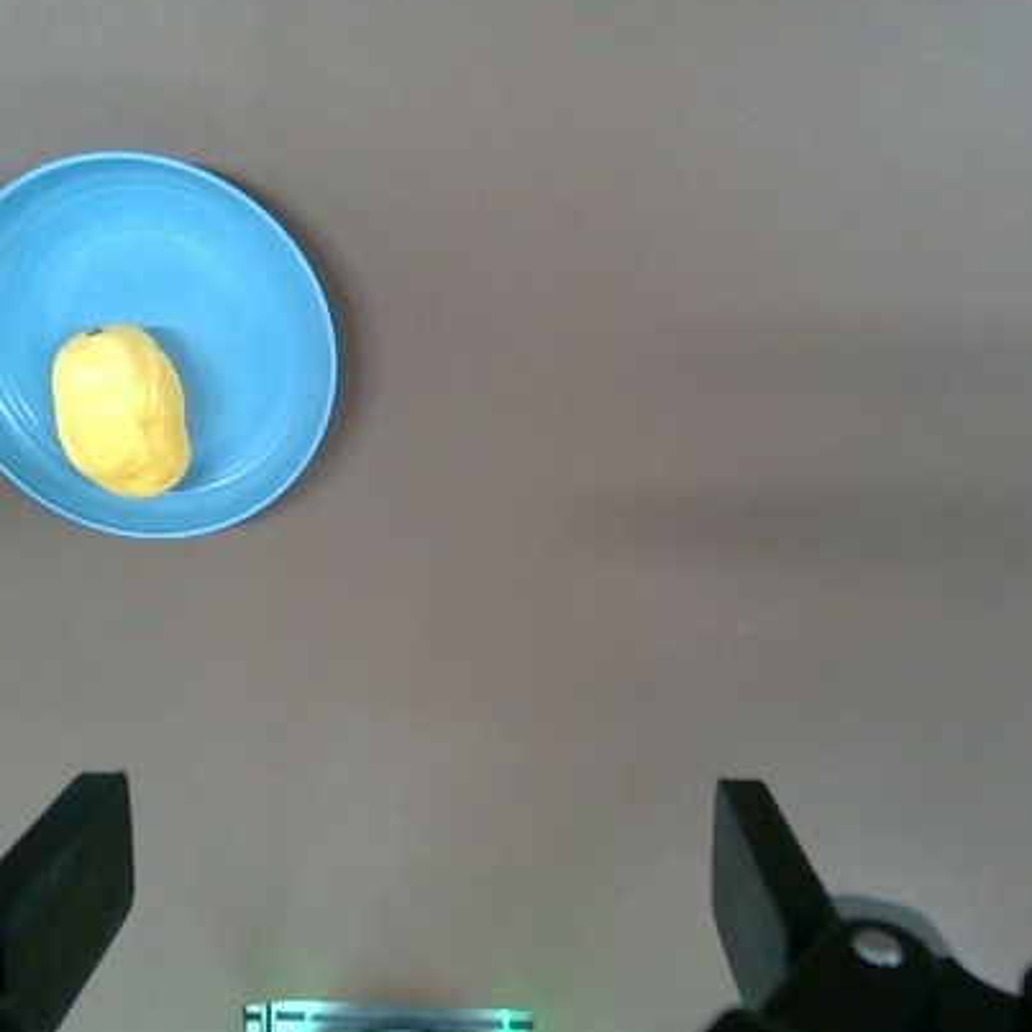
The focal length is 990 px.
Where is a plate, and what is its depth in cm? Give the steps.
Pixel: (96, 241)
Endpoints: (138, 154), (138, 536)
Size in pixels = 536 - 154 = 382 px
Physical size ~ 19.8 cm
Depth = focal length * physical size / size in pixels = 990 * 19.8 / 382 = 51.3 cm
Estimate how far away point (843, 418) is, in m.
0.531
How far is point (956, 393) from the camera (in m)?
0.526
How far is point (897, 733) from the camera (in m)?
0.593
